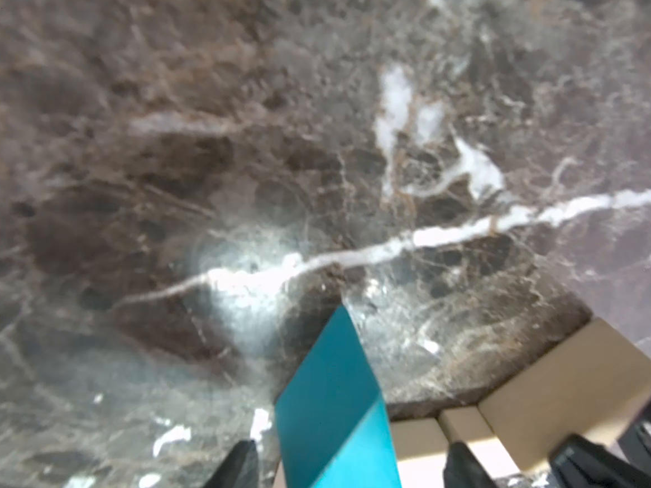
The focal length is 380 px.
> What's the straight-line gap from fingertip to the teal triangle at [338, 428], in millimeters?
From the fingertips, the distance to the teal triangle at [338, 428] comes to 16 millimeters.
